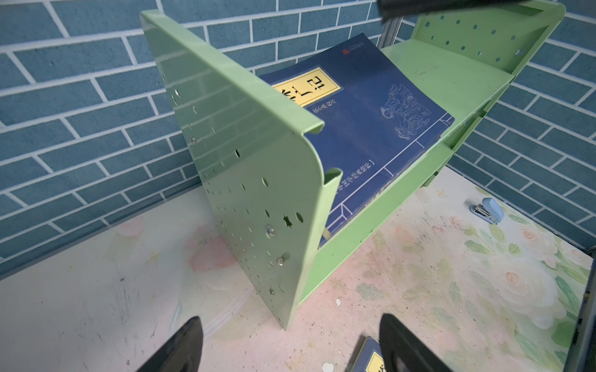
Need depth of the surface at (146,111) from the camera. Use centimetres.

37.8

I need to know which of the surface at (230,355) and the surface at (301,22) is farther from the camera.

surface at (301,22)

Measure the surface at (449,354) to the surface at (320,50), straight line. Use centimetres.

66.8

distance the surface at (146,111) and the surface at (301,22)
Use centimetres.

36.8

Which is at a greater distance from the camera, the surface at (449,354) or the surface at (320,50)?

surface at (320,50)

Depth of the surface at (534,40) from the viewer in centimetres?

32.9

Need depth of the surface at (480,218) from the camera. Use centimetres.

53.5

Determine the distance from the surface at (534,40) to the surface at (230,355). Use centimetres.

66.6

